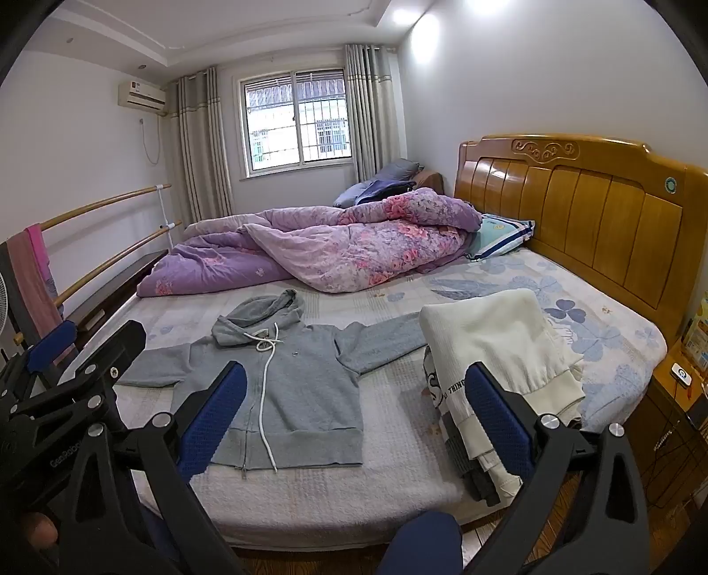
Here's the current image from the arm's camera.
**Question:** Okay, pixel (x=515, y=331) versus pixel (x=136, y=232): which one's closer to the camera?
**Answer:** Pixel (x=515, y=331).

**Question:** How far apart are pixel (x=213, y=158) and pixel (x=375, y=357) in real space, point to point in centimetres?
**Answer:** About 367.0 centimetres.

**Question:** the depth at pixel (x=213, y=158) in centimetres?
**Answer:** About 304.6 centimetres.

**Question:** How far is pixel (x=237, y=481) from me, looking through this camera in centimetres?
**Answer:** About 36.2 centimetres.

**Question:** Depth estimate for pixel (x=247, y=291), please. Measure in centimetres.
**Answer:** About 104.9 centimetres.

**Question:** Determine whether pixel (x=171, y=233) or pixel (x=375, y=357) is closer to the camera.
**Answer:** Pixel (x=375, y=357).

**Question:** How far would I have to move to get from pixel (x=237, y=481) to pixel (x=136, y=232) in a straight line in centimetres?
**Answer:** About 306.1 centimetres.

